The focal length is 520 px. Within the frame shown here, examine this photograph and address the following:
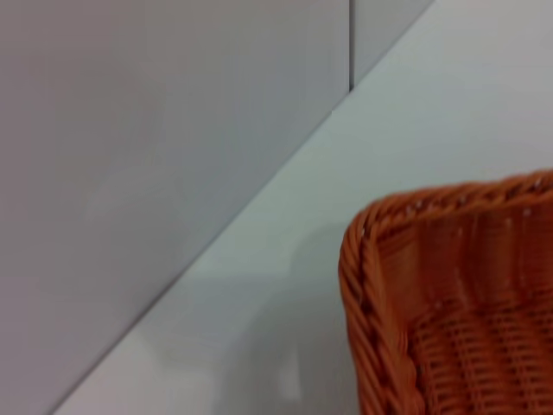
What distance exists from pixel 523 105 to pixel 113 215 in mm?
293

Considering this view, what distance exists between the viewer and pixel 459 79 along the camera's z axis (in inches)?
15.62

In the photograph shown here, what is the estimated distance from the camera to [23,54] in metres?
0.168

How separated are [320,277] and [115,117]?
0.178 meters

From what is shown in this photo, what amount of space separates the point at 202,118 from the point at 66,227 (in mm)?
85

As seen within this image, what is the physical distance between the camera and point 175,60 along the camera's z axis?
0.226 m

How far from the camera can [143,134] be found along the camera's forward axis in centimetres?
23.9

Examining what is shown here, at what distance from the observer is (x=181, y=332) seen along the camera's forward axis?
343 mm

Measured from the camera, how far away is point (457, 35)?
0.415m

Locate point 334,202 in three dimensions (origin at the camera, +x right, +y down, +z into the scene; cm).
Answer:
(4.4, -0.5, 36.5)

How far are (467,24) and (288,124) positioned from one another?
182 mm

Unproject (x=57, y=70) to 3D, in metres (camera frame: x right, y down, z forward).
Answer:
(-0.073, -0.048, 0.182)

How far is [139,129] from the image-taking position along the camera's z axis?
23.4 cm

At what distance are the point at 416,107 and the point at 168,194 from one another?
20.4cm

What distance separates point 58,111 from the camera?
0.631 feet

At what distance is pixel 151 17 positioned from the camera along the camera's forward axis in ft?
0.661

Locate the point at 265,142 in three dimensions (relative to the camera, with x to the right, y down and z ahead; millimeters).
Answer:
(-3, -44, 341)

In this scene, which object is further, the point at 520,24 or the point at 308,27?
the point at 520,24

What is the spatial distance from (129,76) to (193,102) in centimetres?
4.9
